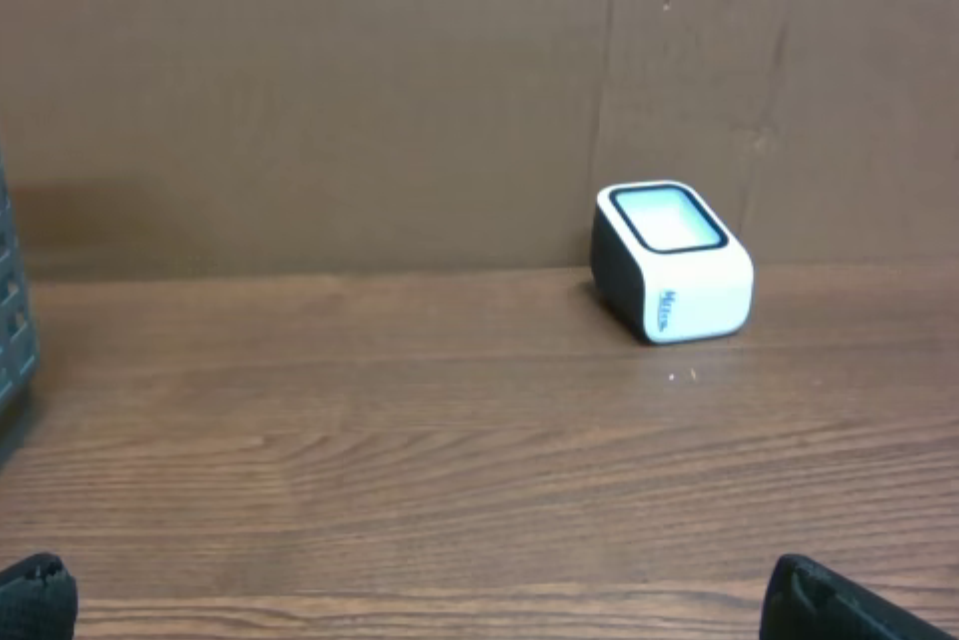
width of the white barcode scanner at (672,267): 121 millimetres
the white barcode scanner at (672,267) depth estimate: 473 millimetres
